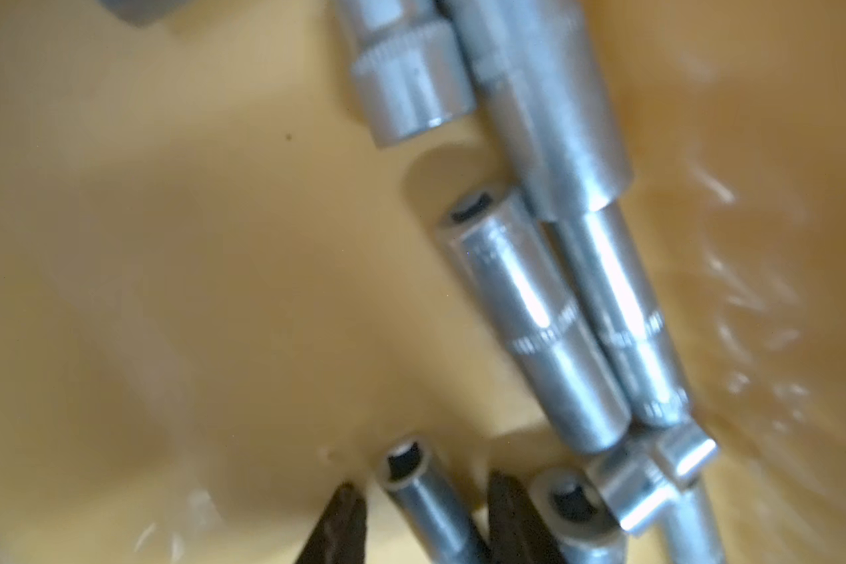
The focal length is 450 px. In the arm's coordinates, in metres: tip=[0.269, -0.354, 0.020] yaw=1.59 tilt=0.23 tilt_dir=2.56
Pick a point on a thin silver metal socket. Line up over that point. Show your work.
Thin silver metal socket: at (428, 511)
Spot straight below the gripper: (435, 484)
Gap right in the picture: about -0.003 m
Gap up in the picture: about 0.003 m
Picture right, in the arm's axes = (cos(yaw), sin(yaw)) = (cos(1.59), sin(1.59)) = (-0.019, 1.000)
Picture up, in the arm's axes = (-sin(yaw), cos(yaw)) = (-1.000, -0.019)
Move = gap right * picture right + gap up * picture up = -0.003 * (-0.019, 1.000) + 0.003 * (-1.000, -0.019) = (-0.003, -0.003) m
Goal = tip + move = (0.269, -0.354) + (-0.003, -0.003) = (0.266, -0.357) m
Length of the move = sqrt((-0.003)^2 + (-0.003)^2) = 0.004 m
Lined up already (within 0.02 m)? 0.004 < 0.02, so yes
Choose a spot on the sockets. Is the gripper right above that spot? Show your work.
Sockets: at (534, 327)
Spot straight below the gripper: (435, 484)
Gap right in the picture: about 0.016 m
Gap up in the picture: about 0.039 m
Picture right, in the arm's axes = (cos(yaw), sin(yaw)) = (cos(1.59), sin(1.59)) = (-0.019, 1.000)
Picture up, in the arm's axes = (-sin(yaw), cos(yaw)) = (-1.000, -0.019)
Move = gap right * picture right + gap up * picture up = 0.016 * (-0.019, 1.000) + 0.039 * (-1.000, -0.019) = (-0.039, 0.015) m
Goal = tip + move = (0.269, -0.354) + (-0.039, 0.015) = (0.230, -0.339) m
Length of the move = sqrt((-0.039)^2 + 0.015^2) = 0.042 m
Lined up (within 0.02 m)? 0.042 >= 0.02, so no
